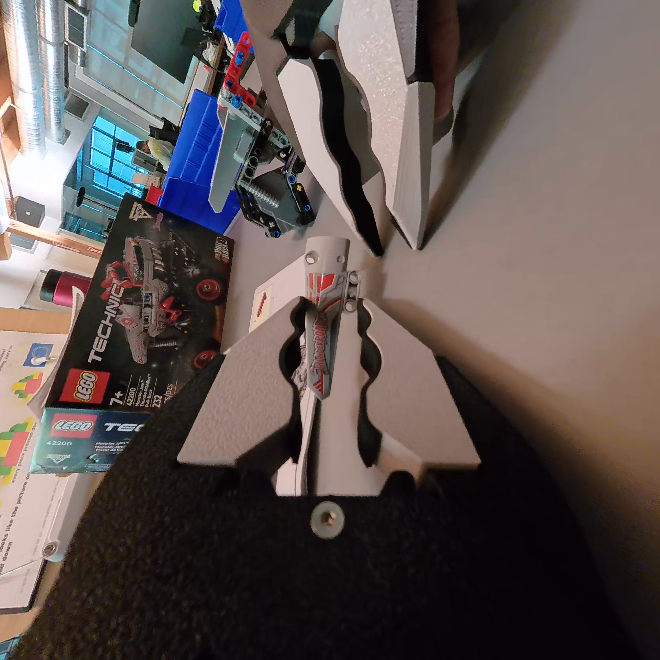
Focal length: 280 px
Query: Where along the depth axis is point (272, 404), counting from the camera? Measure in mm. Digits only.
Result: 78
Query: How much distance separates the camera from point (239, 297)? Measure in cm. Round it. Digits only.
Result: 35
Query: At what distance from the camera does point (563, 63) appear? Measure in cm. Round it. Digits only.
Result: 11
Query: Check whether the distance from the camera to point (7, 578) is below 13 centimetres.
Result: No
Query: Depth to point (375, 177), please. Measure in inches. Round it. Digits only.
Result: 7
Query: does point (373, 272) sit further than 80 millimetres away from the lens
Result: Yes
